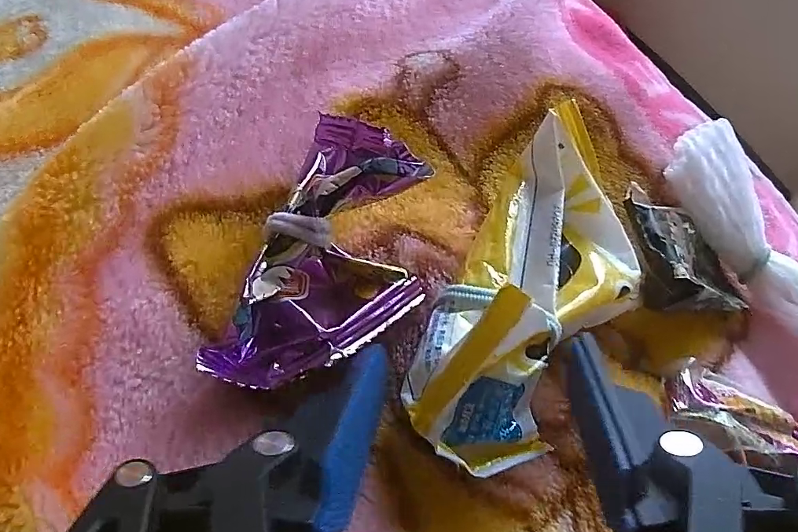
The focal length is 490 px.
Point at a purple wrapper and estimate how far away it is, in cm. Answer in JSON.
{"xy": [312, 288], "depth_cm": 10.8}
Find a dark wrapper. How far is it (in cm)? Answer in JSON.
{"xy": [674, 255], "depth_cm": 16.8}
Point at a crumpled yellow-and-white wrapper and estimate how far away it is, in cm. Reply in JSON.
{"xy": [534, 273], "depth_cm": 12.4}
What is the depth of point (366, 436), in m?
0.091
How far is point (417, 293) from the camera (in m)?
0.126
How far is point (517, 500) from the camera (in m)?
0.116
